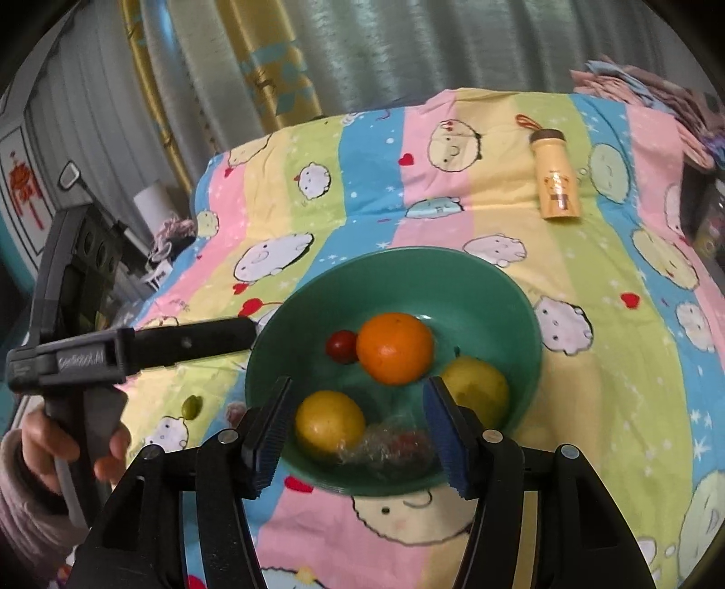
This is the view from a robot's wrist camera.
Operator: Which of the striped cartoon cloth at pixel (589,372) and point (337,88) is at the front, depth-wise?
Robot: Pretty sure it's the striped cartoon cloth at pixel (589,372).
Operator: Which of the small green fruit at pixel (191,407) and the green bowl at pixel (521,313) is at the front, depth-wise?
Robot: Pretty sure it's the green bowl.
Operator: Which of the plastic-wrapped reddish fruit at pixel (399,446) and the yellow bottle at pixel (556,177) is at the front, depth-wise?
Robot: Pretty sure it's the plastic-wrapped reddish fruit.
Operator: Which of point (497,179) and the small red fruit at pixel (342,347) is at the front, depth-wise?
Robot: Pretty sure it's the small red fruit at pixel (342,347).
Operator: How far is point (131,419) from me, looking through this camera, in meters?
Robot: Looks like 0.286 m.
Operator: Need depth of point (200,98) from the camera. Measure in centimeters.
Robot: Close to 71.3 cm.
